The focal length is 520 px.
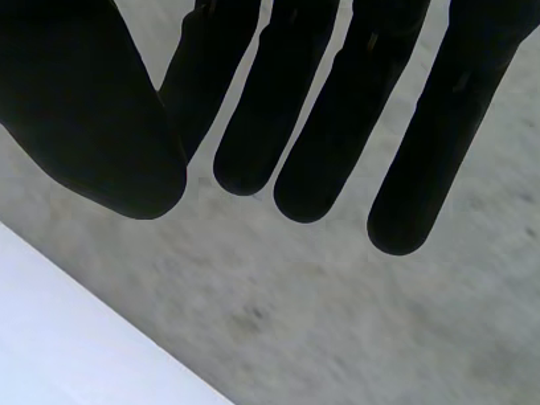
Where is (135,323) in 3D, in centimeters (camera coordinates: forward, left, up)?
(48.2, 12.8, -11.5)

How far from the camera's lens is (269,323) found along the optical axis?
18.15 inches

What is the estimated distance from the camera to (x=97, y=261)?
1.631ft

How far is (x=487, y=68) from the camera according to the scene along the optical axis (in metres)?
0.122

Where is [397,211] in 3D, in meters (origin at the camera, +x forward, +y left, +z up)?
(0.127, -0.030, -0.002)

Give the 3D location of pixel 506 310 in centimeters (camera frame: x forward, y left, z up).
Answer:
(42.9, -19.1, -8.8)

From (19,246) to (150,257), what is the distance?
0.129m

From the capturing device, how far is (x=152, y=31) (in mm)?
516

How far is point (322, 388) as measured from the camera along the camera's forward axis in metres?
0.447

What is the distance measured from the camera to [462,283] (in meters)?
0.437

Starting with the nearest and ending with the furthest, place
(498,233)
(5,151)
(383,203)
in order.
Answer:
(383,203)
(498,233)
(5,151)

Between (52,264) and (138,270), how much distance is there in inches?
3.49

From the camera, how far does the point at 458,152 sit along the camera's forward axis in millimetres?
127

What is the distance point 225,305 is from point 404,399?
173 mm

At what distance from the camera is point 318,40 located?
0.141 m

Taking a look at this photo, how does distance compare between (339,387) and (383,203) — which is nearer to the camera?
(383,203)

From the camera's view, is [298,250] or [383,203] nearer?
[383,203]

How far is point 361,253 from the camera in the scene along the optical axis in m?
0.454

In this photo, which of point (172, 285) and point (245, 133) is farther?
point (172, 285)

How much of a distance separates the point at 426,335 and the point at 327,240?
115 mm

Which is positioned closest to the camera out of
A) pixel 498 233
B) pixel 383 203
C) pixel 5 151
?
pixel 383 203

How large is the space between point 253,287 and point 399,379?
14.6 centimetres

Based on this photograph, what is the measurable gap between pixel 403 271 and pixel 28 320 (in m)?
0.300
